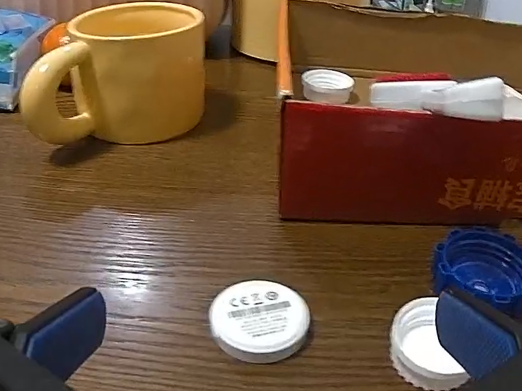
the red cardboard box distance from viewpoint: 0.26 m
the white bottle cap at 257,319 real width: 0.04 m
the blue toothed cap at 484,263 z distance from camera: 0.24 m
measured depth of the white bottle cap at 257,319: 0.21 m
